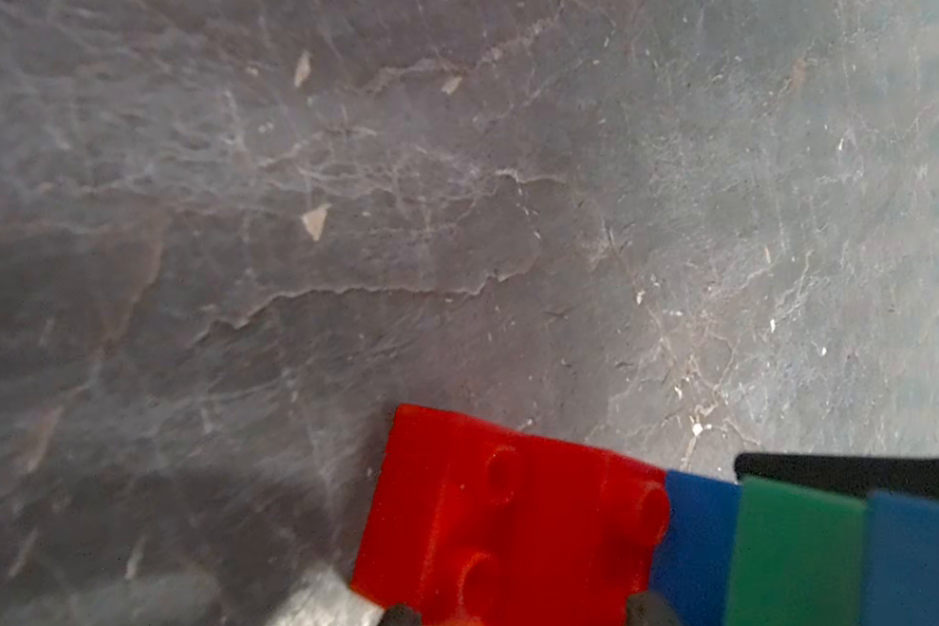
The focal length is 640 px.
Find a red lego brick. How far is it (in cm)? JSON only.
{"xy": [513, 533], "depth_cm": 11.1}
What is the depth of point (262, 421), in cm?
10.2
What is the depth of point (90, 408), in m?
0.085
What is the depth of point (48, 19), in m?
0.084
